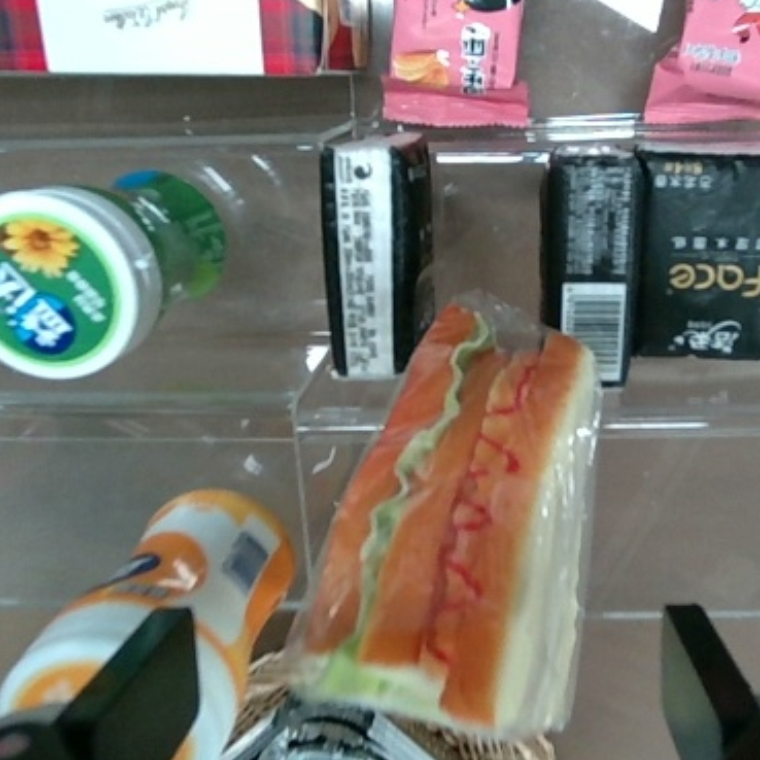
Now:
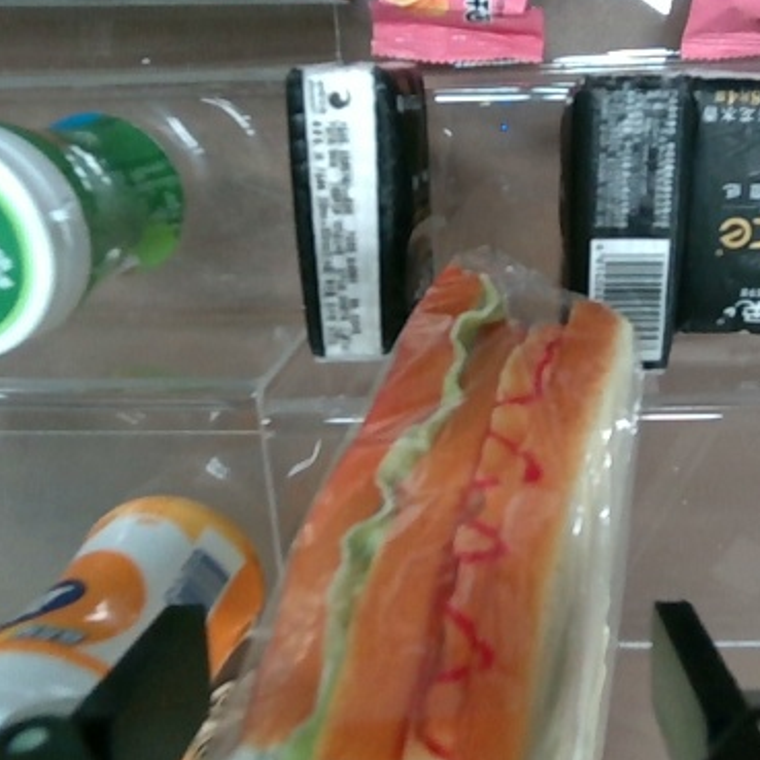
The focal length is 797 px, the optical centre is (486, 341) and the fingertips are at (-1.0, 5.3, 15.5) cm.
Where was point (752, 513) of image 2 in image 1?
[709, 512]
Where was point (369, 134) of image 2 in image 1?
[386, 199]
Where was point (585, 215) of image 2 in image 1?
[558, 263]
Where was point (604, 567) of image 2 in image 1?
[567, 534]
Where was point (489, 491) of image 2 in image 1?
[480, 478]
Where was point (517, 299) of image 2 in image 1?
[503, 332]
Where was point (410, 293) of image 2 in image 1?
[417, 323]
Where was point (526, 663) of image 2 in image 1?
[505, 597]
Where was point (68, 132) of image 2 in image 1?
[136, 189]
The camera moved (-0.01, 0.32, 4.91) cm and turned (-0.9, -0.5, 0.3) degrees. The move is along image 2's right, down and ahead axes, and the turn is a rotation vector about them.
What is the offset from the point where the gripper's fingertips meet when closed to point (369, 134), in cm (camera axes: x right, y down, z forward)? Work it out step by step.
Match in image 1: (386, 199)
Lens distortion: small
Without the rotation = (386, 199) rotated by (0.9, 0.5, -0.3) degrees = (392, 187)
Disparity in y = 187 − 134 = 53 px
Pixels from centre = 187 − 341 = -154 px
Depth = (focal length × move down − pixels from centre × move ahead) / disparity = (797 × 0.32 − (-154) × 4.91) / 53 = (255.04 − (-756.14)) / 53 = 1011.18 / 53 = 19.1 cm
Right of the camera = (x − centre x) × depth / focal length = (369 − 486) × 19.1 / 797 = -2.8 cm
Down from the camera = (y − centre y) × depth / focal length = (134 − 341) × 19.1 / 797 = -5.0 cm
From the fingertips = (right, down, depth) − fingertips = (-2.8, -5.0, 19.1) − (-1.0, 5.3, 15.5) = (-1.8, -10.3, 3.6) cm
Between the fingers? no
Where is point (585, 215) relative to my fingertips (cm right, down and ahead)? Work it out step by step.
Match in image 1: (558, 263)
Lens distortion: small
Without the rotation = (558, 263) rotated by (0.9, 0.5, -0.3) degrees = (565, 250)
Disparity in y = 250 − 215 = 35 px
Pixels from centre = 250 − 341 = -91 px
Depth = (focal length × move down − pixels from centre × move ahead) / disparity = (797 × 0.32 − (-91) × 4.91) / 35 = (255.04 − (-446.81)) / 35 = 701.85 / 35 = 20.1 cm
Right of the camera = (x − centre x) × depth / focal length = (585 − 486) × 20.1 / 797 = 2.5 cm
Down from the camera = (y − centre y) × depth / focal length = (215 − 341) × 20.1 / 797 = -3.2 cm
From the fingertips = (right, down, depth) − fingertips = (2.5, -3.2, 20.1) − (-1.0, 5.3, 15.5) = (3.5, -8.5, 4.6) cm
Between the fingers? no
